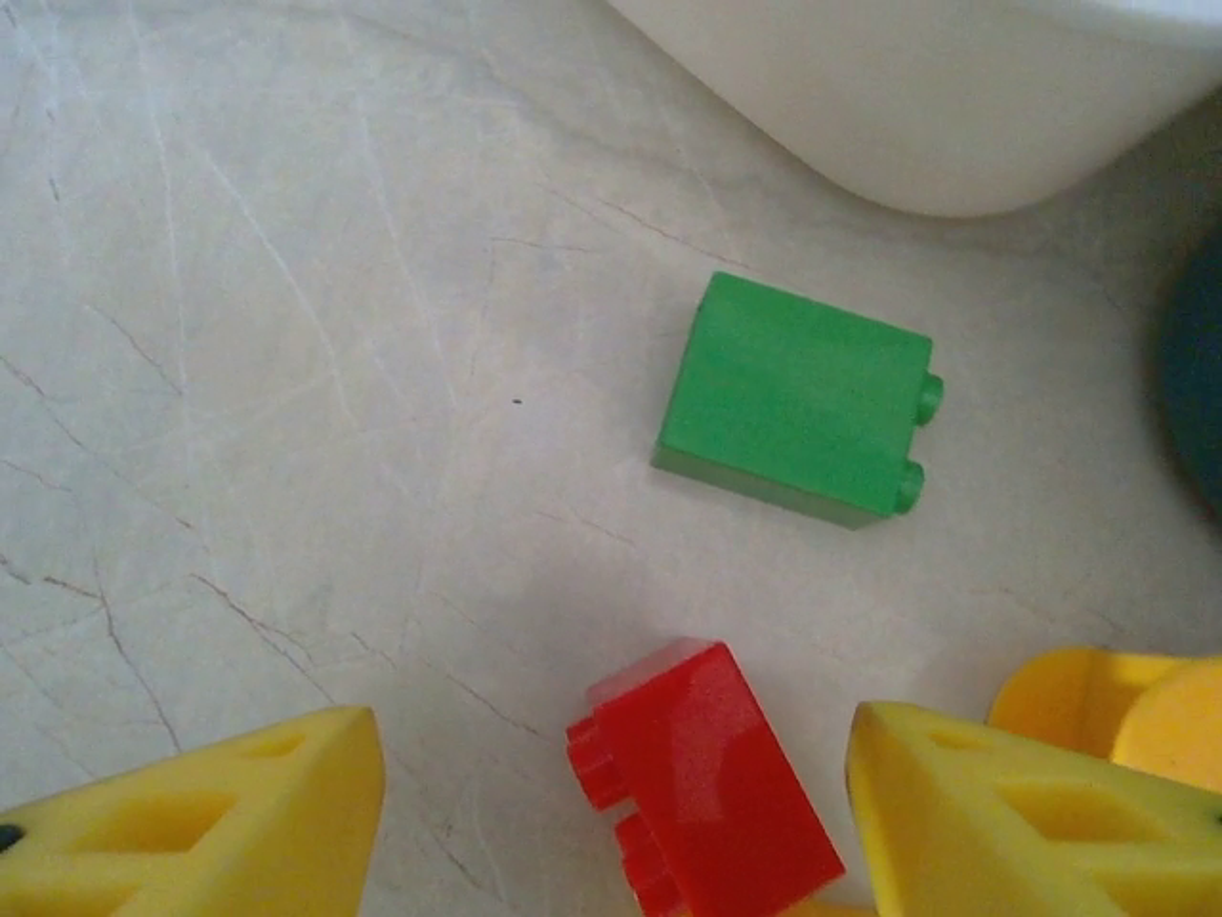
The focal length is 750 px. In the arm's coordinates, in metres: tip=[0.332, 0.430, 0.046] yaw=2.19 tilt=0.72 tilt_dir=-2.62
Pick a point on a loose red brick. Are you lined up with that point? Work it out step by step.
Loose red brick: at (703, 774)
Where the gripper would land if it went straight down: (612, 742)
Gap right in the picture ≈ 0.011 m
Gap up in the picture ≈ -0.004 m
Picture right, in the arm's axes = (cos(yaw), sin(yaw)) = (cos(2.19), sin(2.19)) = (-0.580, 0.814)
Picture up, in the arm's axes = (-sin(yaw), cos(yaw)) = (-0.814, -0.580)
Move = gap right × picture right + gap up × picture up = 0.011 × (-0.580, 0.814) + (-0.004) × (-0.814, -0.580) = (-0.003, 0.011) m
Goal = tip + move = (0.332, 0.430) + (-0.003, 0.011) = (0.329, 0.441) m
Distance to move = √((-0.003)² + 0.011²) = 0.011 m
Lined up (within 0.02 m)? 0.011 < 0.02, so yes
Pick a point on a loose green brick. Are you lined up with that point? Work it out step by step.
Loose green brick: at (793, 421)
Where the gripper would land if it went straight down: (612, 742)
Gap right in the picture ≈ 0.029 m
Gap up in the picture ≈ 0.047 m
Picture right, in the arm's axes = (cos(yaw), sin(yaw)) = (cos(2.19), sin(2.19)) = (-0.580, 0.814)
Picture up, in the arm's axes = (-sin(yaw), cos(yaw)) = (-0.814, -0.580)
Move = gap right × picture right + gap up × picture up = 0.029 × (-0.580, 0.814) + 0.047 × (-0.814, -0.580) = (-0.055, -0.004) m
Goal = tip + move = (0.332, 0.430) + (-0.055, -0.004) = (0.277, 0.426) m
Distance to move = √((-0.055)² + (-0.004)²) = 0.055 m
Lined up (within 0.02 m)? 0.055 ≥ 0.02, so no
